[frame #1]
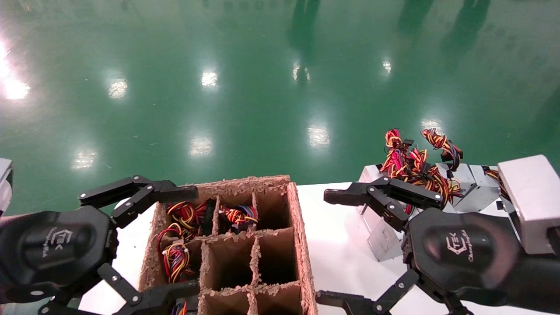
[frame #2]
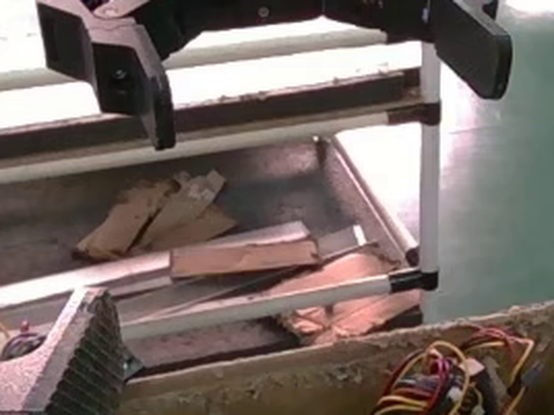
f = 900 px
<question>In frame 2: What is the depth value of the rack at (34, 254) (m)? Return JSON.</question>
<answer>{"value_m": 1.58}</answer>
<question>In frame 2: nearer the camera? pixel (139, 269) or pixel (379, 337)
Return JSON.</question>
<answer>{"value": "pixel (379, 337)"}</answer>
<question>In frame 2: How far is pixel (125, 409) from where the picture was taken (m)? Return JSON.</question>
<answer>{"value_m": 0.44}</answer>
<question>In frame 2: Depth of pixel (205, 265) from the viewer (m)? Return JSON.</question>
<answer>{"value_m": 1.50}</answer>
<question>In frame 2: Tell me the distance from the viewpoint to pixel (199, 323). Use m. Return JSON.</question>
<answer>{"value_m": 1.38}</answer>
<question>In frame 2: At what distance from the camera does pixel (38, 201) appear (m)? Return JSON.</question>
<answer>{"value_m": 1.75}</answer>
